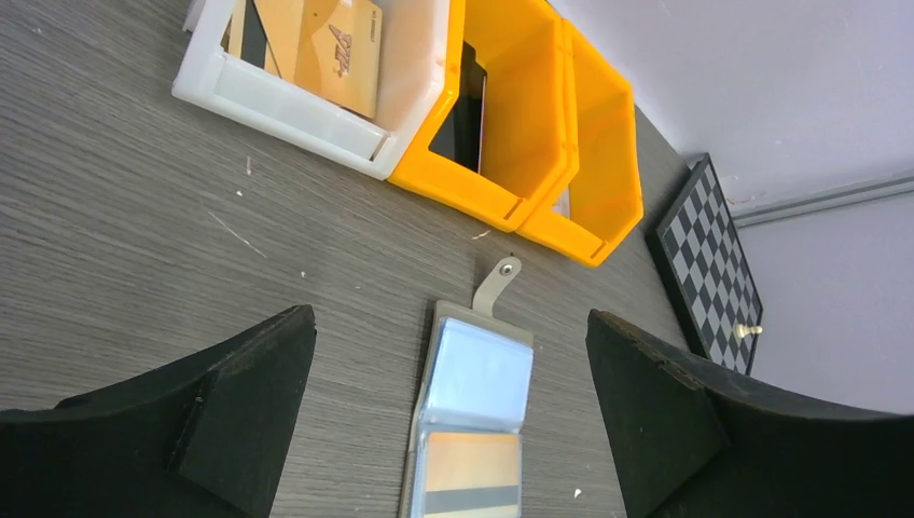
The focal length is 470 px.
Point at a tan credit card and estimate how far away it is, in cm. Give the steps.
Pixel: (341, 22)
Edge pixels: (297, 53), (378, 59)
Apparent size = √((378 - 297)² + (59 - 53)²) = 81 px
Physical size ≈ 5.2 cm
Depth = focal length × physical size / apparent size = 470 × 5.2 / 81 = 30.2 cm
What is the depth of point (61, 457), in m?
0.05
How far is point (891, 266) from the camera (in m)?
0.74
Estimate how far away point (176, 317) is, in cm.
22.1
